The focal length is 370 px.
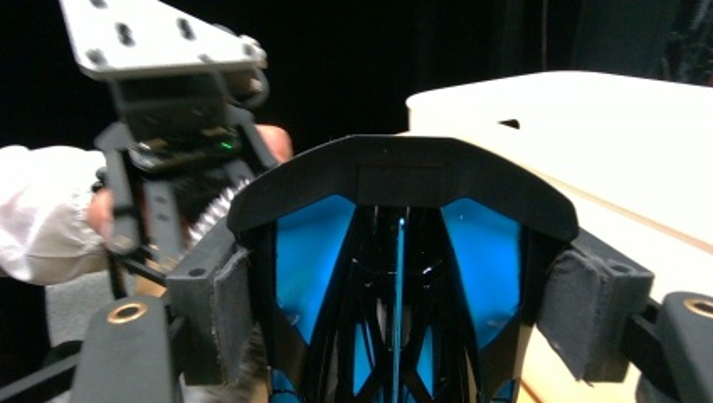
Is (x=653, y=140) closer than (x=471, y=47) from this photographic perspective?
Yes

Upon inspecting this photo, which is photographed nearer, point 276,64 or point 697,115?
point 697,115

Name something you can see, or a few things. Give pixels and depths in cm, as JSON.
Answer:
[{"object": "white bin", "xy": [606, 108], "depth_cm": 30.1}]

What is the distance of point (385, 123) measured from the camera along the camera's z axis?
56.44 inches

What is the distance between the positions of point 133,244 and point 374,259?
119 millimetres

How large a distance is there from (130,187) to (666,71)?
2058mm

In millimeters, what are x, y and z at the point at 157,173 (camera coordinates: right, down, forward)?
(-92, -13, 169)

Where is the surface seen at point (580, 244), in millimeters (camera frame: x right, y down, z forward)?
(47, 9, 76)

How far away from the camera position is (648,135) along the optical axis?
0.281 metres

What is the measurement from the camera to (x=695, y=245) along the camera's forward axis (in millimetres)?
112

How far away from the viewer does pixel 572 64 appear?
142.6cm

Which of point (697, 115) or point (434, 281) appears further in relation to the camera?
point (697, 115)

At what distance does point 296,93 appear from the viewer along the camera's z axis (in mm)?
1243

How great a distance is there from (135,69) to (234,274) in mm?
97

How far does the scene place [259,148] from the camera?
0.186 m

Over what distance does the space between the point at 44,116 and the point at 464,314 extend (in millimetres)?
1260

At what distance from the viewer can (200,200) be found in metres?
0.181

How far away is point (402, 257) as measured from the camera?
78 mm
